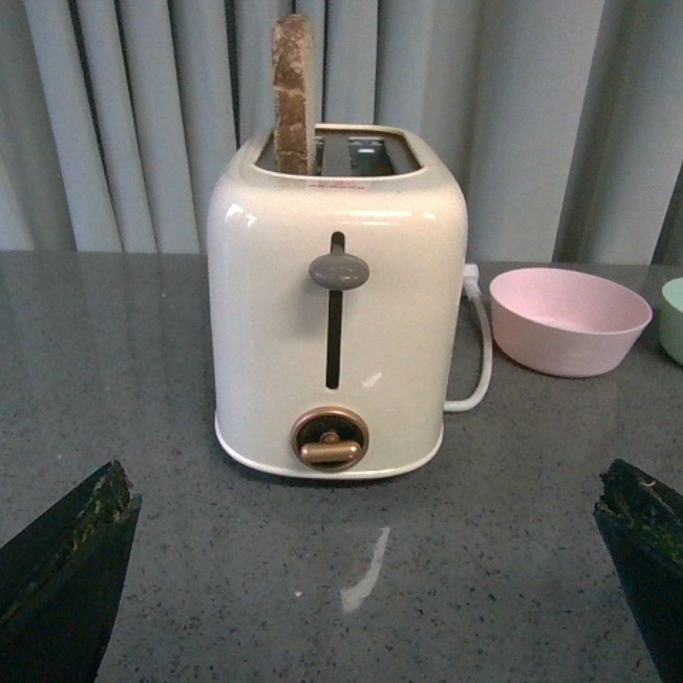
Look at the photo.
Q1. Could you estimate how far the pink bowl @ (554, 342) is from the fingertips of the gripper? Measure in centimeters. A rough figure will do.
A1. Around 33 cm, I'd say.

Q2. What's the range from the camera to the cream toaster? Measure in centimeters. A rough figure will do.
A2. It's 22 cm away.

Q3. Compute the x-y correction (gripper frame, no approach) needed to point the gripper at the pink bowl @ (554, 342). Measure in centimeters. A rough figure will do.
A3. Go 16 cm to the right and 12 cm down.

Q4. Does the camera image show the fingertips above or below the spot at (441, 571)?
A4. In the camera image, the fingertips are above the spot at (441, 571).

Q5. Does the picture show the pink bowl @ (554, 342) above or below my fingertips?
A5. In the picture, the pink bowl @ (554, 342) is above the fingertips.

